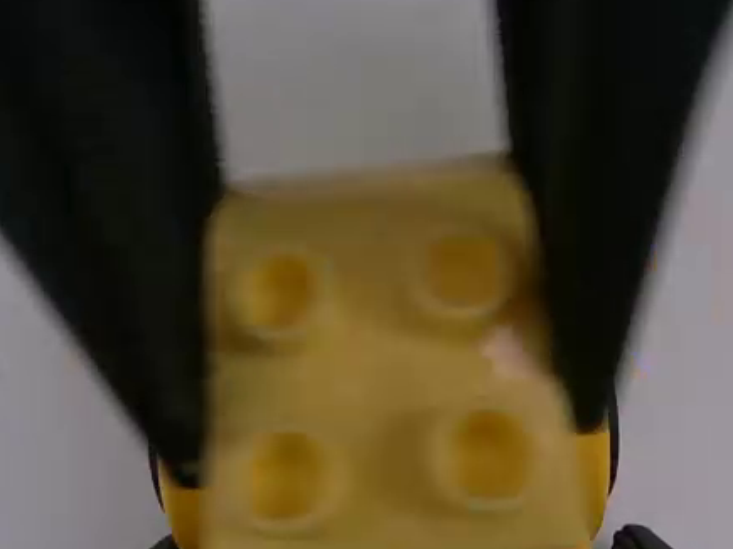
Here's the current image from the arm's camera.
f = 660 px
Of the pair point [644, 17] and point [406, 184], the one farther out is point [406, 184].
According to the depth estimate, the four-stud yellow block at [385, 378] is 5.9 cm from the camera.
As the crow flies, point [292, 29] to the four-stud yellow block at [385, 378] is 12.5 cm.
